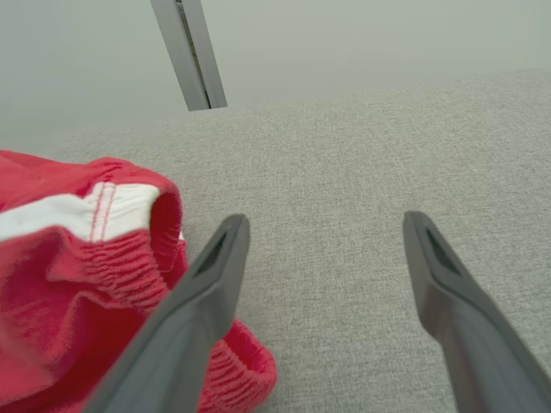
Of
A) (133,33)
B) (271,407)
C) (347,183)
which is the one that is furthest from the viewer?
(133,33)

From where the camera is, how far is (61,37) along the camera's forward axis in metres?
0.672

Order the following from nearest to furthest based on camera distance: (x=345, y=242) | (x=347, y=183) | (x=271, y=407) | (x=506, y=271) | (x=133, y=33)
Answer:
(x=271, y=407), (x=506, y=271), (x=345, y=242), (x=347, y=183), (x=133, y=33)

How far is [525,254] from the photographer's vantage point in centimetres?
19.4

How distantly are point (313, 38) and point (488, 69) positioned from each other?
332mm

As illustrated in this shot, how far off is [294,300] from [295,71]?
57.3 centimetres

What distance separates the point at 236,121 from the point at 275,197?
14.3 centimetres

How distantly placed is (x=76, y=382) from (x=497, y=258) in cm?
20.7

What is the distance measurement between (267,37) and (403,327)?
596 mm

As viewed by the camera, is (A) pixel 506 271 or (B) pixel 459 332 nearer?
(B) pixel 459 332

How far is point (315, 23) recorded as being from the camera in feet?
2.088

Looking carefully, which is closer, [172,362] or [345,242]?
[172,362]

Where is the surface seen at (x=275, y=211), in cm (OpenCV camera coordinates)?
(0.1, 0.4, 25.2)

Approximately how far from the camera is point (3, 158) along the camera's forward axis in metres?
0.253

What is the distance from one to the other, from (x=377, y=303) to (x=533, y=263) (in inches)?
3.37

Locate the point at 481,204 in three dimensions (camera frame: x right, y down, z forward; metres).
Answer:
(0.128, -0.001, 0.227)

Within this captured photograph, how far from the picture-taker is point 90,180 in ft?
0.540

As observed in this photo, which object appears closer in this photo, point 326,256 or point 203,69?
point 326,256

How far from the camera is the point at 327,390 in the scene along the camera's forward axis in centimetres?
16.4

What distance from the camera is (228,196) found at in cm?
27.4

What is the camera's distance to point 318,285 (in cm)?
20.3

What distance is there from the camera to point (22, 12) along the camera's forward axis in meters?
0.649

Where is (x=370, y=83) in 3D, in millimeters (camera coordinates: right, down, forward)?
(177, -229, 696)
